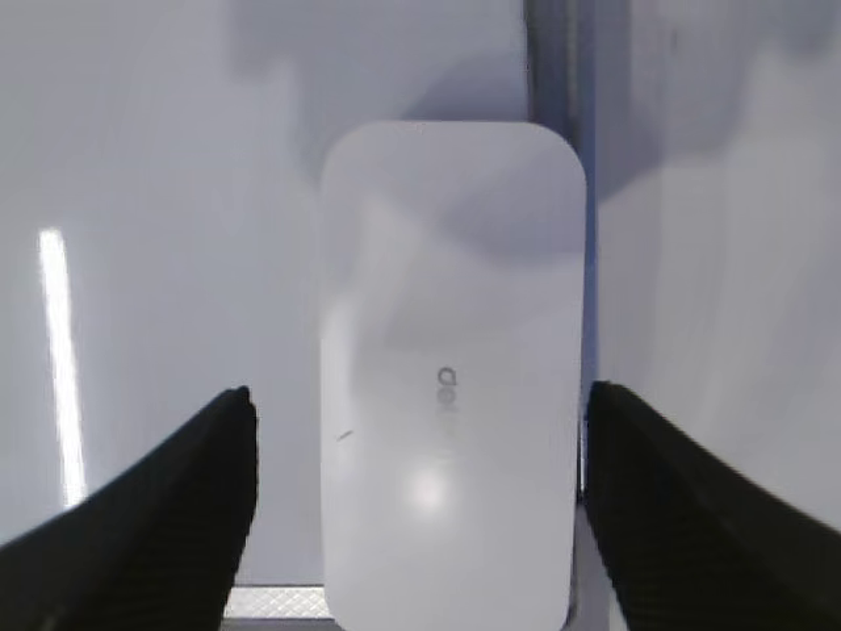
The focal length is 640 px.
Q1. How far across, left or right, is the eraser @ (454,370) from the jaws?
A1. Right 9 millimetres

